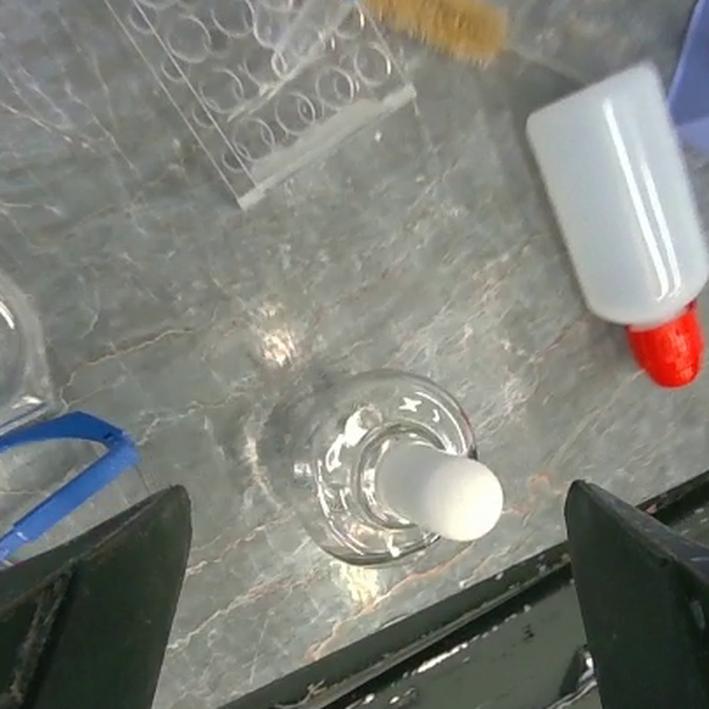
1. Gust hitting the bottle located at (606, 149) on its centre-facing side: would it move left or right in the photo?
Right
2. Pushing the bottle located at (606, 149) leftward: does that bring it nearer the image centre?
Yes
